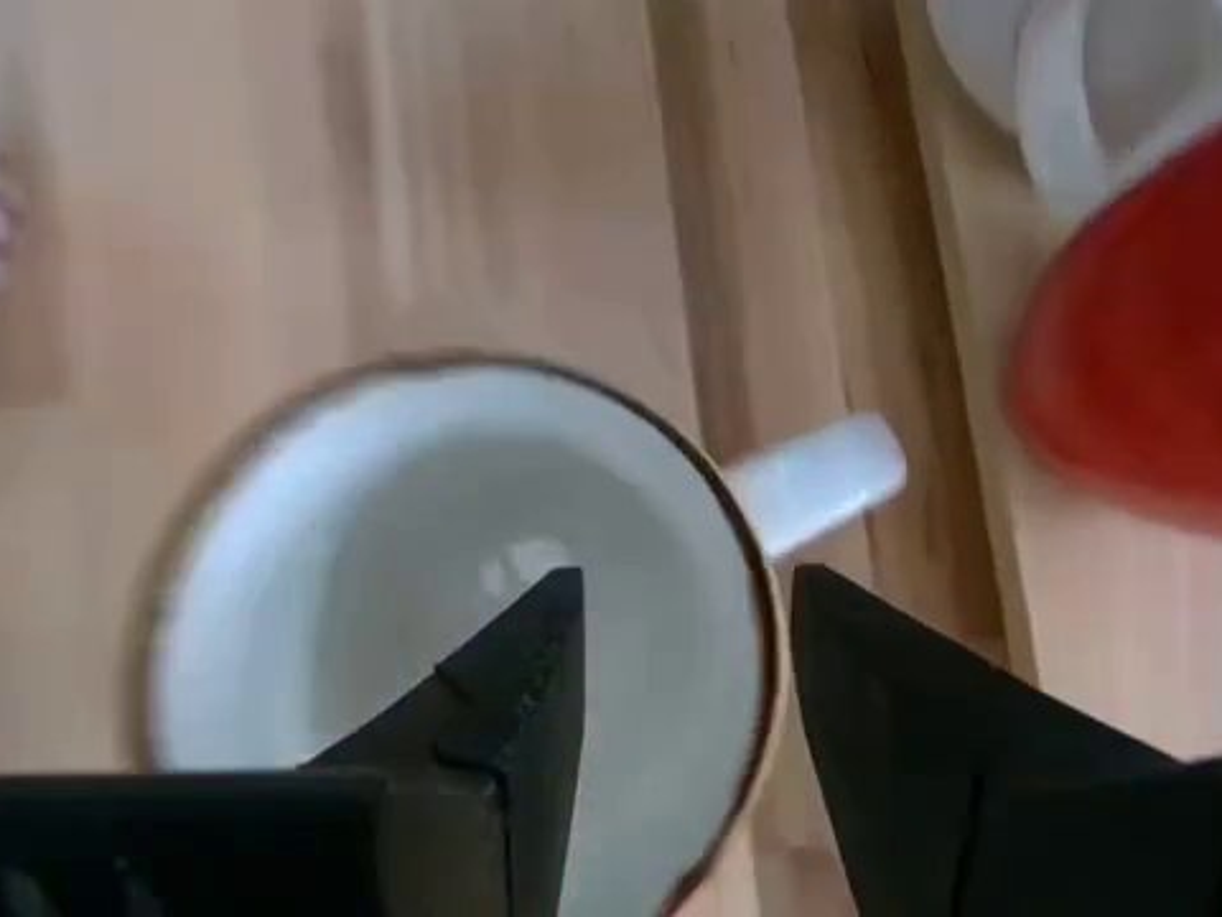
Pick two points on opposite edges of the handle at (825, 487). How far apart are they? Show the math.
Actual size: about 1.5 cm
Edge pixels: (801, 439), (842, 521)
Apparent size = sqrt((842 - 801)^2 + (521 - 439)^2) = 92 px
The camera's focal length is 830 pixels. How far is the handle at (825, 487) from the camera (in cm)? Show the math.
Distance = focal length * actual size / apparent size = 830 * 1.5 / 92 = 13.5 cm
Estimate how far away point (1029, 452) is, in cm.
19.2
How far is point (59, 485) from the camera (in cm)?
23.5
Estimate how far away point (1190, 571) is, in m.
0.195
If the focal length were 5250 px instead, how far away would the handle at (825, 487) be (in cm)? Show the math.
Distance = focal length * actual size / apparent size = 5250 * 1.5 / 92 = 85.6 cm
